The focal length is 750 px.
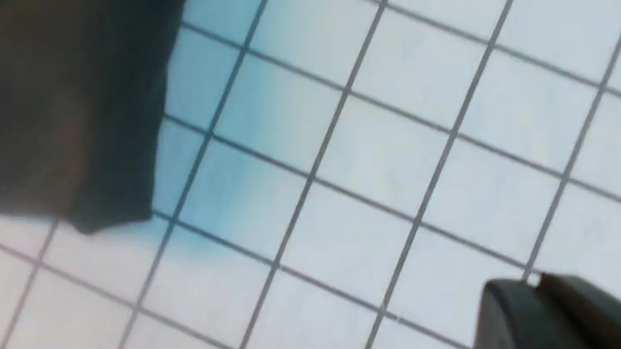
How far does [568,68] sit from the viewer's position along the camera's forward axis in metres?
0.31

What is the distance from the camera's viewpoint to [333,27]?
1.034 feet

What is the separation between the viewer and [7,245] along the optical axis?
0.32m

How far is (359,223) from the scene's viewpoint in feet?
1.03

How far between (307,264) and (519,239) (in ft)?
0.28

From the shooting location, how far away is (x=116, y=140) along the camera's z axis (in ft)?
0.92

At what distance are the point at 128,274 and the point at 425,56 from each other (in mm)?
154

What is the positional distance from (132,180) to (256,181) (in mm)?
52

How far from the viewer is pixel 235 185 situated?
0.32m

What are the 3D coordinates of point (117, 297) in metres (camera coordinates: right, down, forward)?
(-0.081, 0.052, 0.317)

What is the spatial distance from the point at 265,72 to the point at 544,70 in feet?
0.37

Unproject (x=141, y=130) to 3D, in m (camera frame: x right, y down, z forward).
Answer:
(-0.066, -0.017, 0.290)

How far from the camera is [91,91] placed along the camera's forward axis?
0.27 metres

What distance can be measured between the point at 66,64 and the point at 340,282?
13.9 cm

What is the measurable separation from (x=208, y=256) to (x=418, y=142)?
0.326ft

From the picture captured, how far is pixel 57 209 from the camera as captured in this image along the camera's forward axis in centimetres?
28.3

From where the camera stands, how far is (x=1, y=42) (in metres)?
0.27

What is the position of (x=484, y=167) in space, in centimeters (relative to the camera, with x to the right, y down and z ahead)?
(7.0, -0.3, 31.3)
